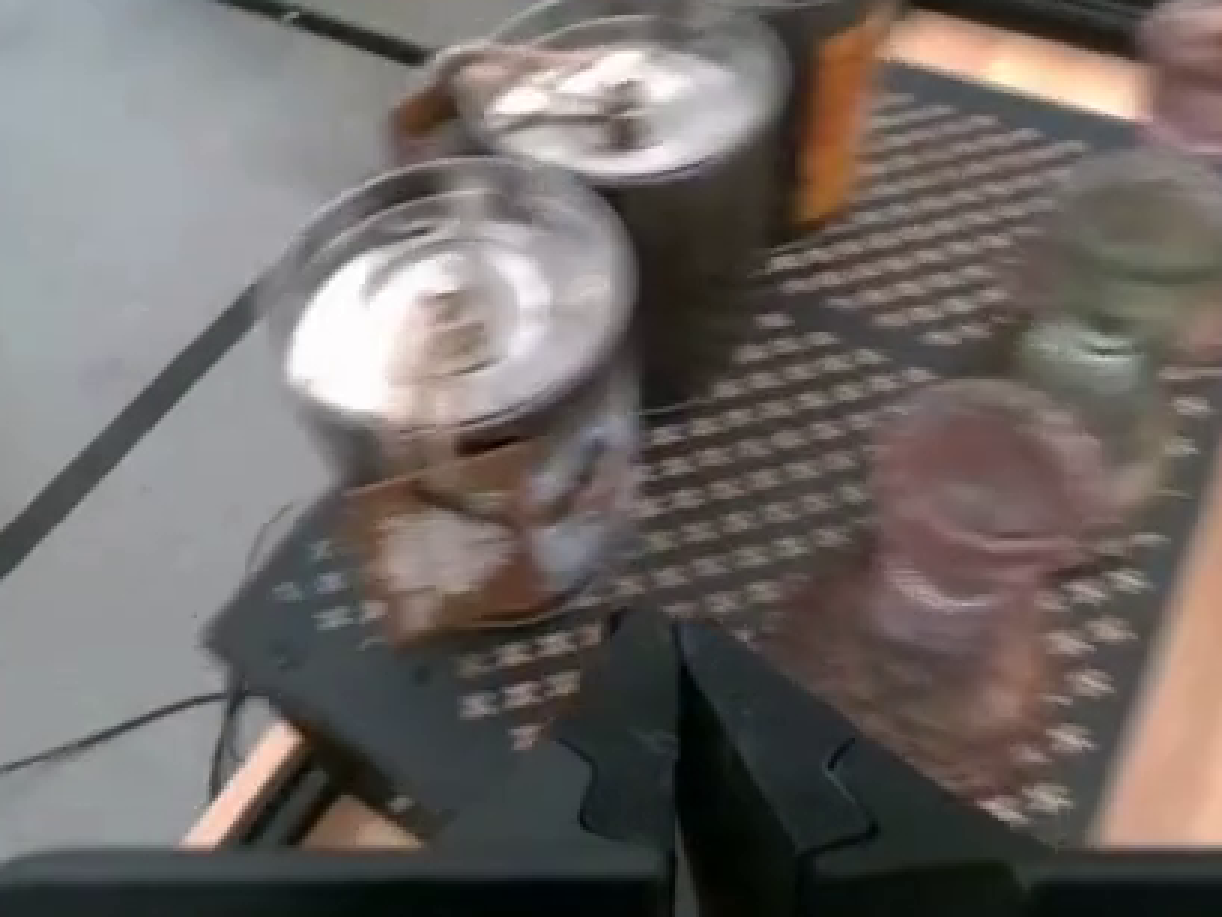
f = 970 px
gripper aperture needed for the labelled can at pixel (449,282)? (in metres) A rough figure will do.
0.07 metres.
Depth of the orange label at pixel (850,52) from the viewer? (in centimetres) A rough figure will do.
26 centimetres.
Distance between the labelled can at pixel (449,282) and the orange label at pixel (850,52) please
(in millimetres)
139 millimetres.
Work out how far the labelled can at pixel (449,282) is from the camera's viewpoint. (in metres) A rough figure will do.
0.21 metres.
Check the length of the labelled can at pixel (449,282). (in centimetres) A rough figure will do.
11 centimetres.
